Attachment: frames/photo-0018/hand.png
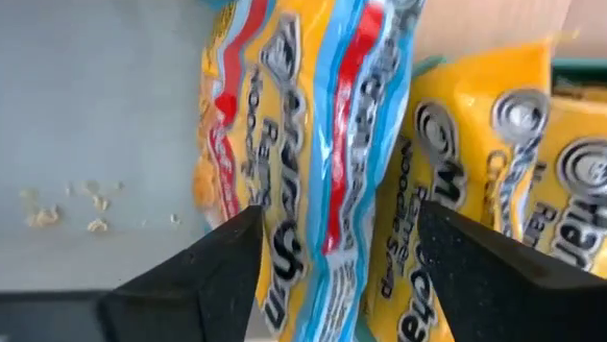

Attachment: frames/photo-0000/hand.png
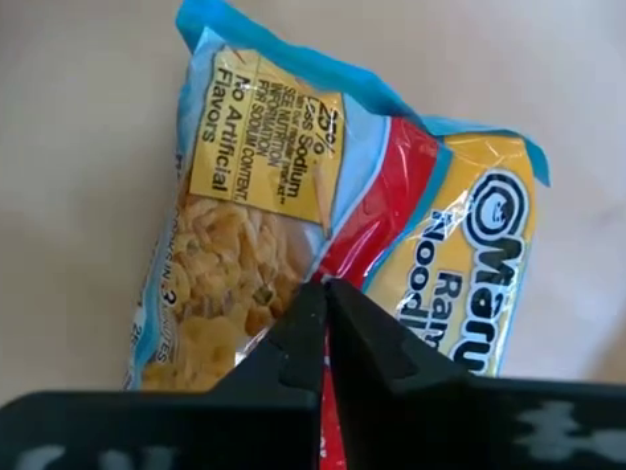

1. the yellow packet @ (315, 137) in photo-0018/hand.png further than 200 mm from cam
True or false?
False
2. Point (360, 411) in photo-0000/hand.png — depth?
Its depth is about 73 mm.
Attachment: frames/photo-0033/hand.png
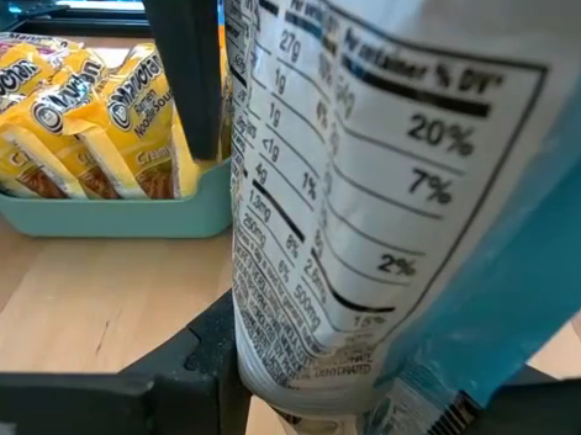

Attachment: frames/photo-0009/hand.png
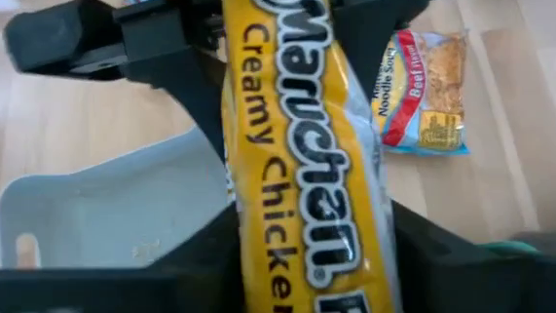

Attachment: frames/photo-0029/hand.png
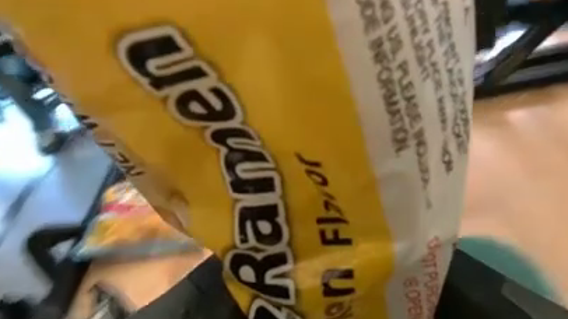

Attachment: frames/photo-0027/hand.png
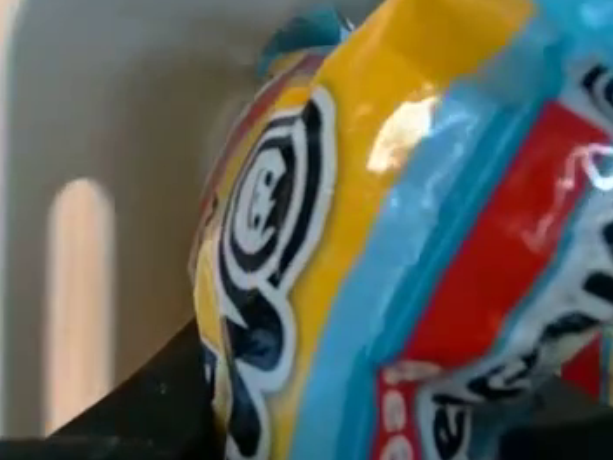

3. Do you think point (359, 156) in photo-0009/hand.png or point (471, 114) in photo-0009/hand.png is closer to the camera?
Going with point (359, 156) in photo-0009/hand.png.
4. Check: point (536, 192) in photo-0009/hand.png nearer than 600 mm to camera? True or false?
True
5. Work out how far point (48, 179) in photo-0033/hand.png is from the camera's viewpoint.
Somewhere near 271 mm.
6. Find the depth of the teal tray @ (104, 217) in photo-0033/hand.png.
Approximately 277 mm.
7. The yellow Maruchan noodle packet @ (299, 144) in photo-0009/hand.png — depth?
The yellow Maruchan noodle packet @ (299, 144) in photo-0009/hand.png sits about 70 mm away.
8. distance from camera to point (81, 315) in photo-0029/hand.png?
Somewhere near 439 mm.
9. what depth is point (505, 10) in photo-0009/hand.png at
The depth is 334 mm.
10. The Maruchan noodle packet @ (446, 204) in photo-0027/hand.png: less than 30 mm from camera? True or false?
False
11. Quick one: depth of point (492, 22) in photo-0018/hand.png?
Around 192 mm.
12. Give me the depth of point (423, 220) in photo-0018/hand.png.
Somewhere near 98 mm.
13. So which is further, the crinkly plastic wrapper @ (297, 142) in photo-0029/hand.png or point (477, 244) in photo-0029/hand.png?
It's point (477, 244) in photo-0029/hand.png.
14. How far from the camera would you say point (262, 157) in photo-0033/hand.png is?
About 64 mm.
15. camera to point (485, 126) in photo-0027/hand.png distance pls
Estimated at 53 mm.
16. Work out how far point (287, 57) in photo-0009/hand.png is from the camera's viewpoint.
About 76 mm from the camera.
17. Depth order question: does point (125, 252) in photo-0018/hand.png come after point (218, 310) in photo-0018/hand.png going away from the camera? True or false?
True
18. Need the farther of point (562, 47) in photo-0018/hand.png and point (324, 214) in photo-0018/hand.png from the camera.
Point (562, 47) in photo-0018/hand.png is further away.
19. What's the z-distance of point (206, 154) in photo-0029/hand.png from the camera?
Maybe 58 mm.
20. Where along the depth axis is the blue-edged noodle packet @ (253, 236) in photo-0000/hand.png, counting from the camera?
Somewhere near 103 mm.
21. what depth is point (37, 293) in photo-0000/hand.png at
117 mm.
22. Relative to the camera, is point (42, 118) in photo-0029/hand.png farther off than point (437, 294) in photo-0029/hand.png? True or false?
True
